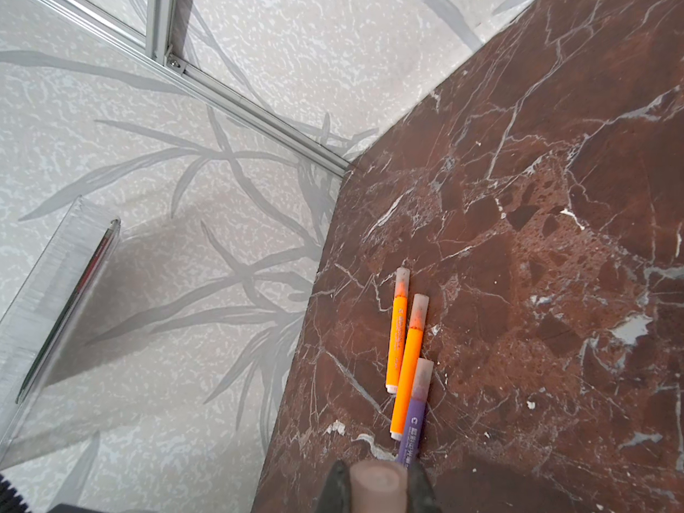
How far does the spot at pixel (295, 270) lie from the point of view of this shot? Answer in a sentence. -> The picture puts the spot at pixel (295, 270) at a depth of 30.2 in.
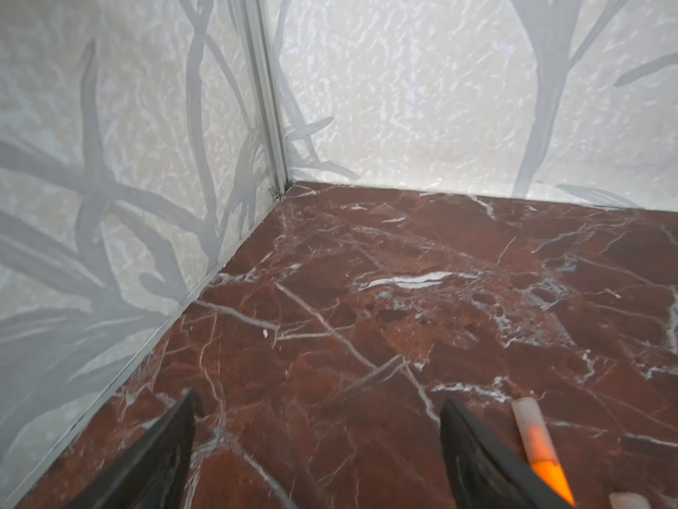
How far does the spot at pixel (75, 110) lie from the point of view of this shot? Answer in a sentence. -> The picture puts the spot at pixel (75, 110) at a depth of 9.0 in.
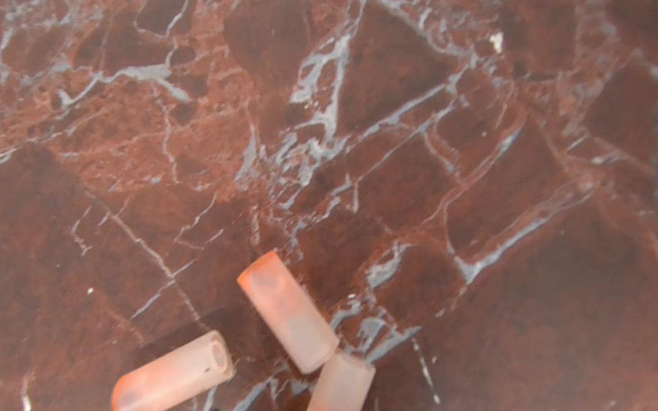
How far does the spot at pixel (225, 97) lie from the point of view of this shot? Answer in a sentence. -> The picture puts the spot at pixel (225, 97) at a depth of 4.9 in.
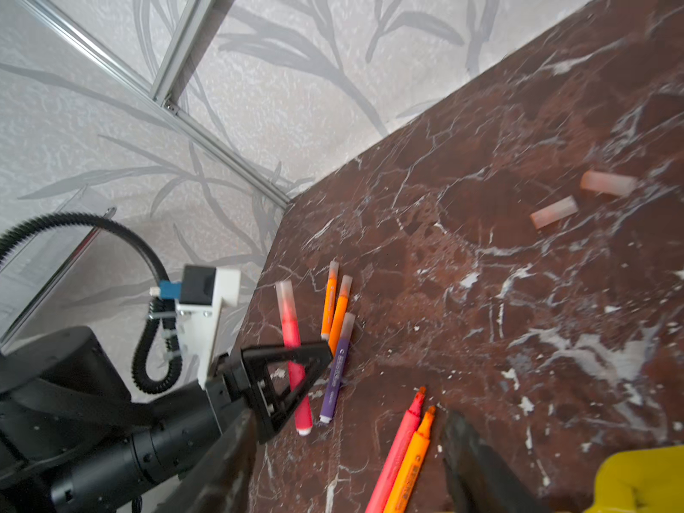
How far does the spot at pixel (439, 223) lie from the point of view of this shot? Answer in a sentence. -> The picture puts the spot at pixel (439, 223) at a depth of 15.3 in.
